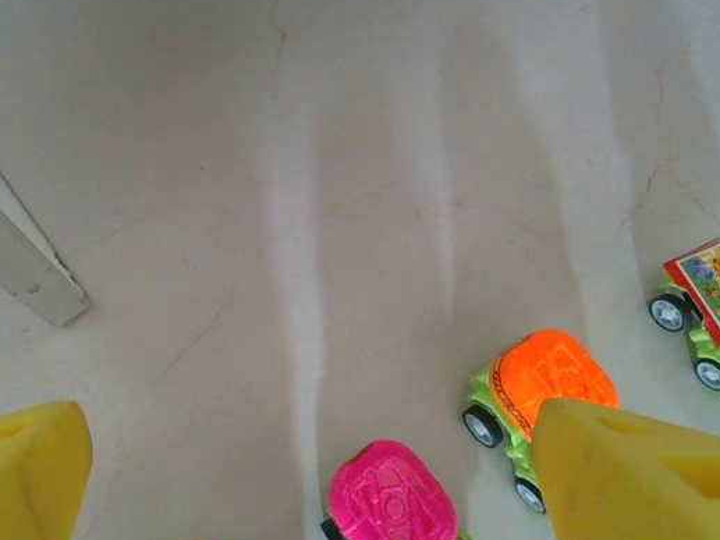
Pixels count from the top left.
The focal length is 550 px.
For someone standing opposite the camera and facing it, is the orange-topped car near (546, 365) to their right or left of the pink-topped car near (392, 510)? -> Left.
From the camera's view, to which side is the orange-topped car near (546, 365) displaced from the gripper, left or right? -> Right.
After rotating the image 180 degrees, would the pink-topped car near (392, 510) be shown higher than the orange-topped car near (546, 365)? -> Yes.
